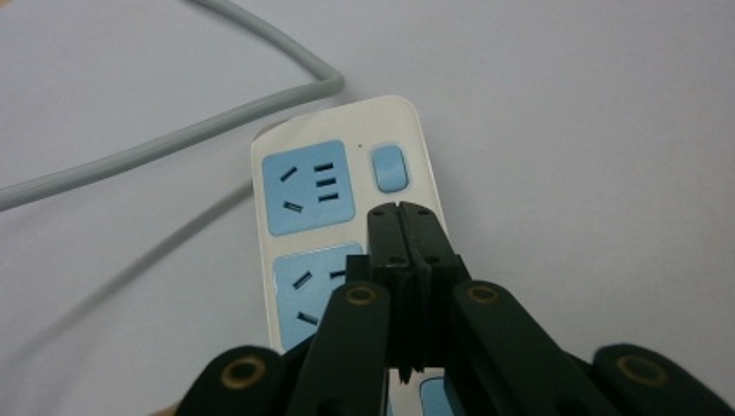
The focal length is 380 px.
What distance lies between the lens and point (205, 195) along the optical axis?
0.188 meters

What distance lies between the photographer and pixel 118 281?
0.600 ft

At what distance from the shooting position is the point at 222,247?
0.590 ft

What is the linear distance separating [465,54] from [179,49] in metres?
0.160

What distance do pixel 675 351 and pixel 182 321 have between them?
0.205 meters

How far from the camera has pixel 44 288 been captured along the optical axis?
18.8 cm

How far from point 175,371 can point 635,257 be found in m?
0.204

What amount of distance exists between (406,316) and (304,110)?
14.2 cm

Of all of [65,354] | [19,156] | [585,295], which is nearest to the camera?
[585,295]

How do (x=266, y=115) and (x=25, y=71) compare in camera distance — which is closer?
(x=266, y=115)

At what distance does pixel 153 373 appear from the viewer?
0.169 m

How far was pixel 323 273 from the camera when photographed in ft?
0.454

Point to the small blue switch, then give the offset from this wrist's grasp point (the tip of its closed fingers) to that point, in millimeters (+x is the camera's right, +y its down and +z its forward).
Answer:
(389, 165), offset (-1, -24, 32)

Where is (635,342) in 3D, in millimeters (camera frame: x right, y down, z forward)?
(104, 52, 145)

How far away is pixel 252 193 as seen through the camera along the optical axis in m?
0.185

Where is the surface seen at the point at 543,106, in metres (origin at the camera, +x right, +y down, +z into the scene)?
(0.082, -0.048, 0.176)

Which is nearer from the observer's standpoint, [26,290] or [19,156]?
[26,290]

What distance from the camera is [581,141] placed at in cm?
16.9
